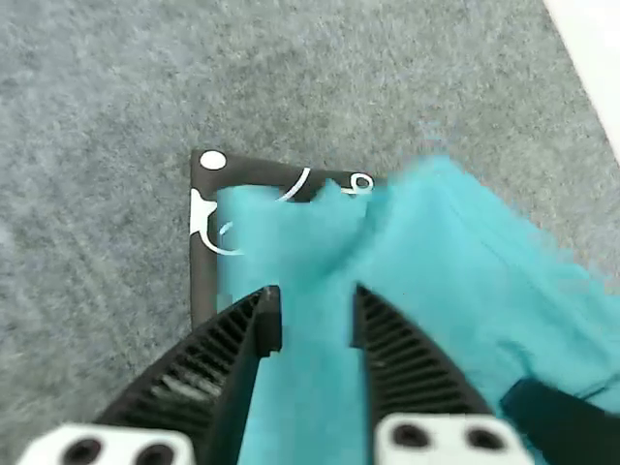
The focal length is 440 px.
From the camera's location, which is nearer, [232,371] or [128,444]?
[128,444]

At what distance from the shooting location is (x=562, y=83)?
1.107ft

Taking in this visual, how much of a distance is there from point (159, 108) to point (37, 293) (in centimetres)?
10.2

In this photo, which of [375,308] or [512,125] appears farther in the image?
[512,125]

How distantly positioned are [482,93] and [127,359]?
27.7cm

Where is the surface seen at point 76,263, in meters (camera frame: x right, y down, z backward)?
(-0.098, 0.016, -0.194)

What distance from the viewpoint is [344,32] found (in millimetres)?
278

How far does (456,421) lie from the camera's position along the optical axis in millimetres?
75

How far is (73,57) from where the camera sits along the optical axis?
211mm

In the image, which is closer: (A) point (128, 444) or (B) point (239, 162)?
(A) point (128, 444)

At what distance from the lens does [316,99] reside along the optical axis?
0.26 meters

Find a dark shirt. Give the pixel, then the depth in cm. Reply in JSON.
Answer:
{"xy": [204, 252], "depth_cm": 18.9}

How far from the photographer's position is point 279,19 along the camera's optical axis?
0.856 feet

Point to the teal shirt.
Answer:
[455,263]

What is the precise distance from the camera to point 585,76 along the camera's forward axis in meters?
0.35

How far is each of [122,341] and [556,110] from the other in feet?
1.08

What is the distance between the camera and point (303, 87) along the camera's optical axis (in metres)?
0.26

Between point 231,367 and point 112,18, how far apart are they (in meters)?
0.20

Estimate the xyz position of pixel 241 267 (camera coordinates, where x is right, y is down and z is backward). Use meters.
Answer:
(-0.023, 0.017, -0.180)
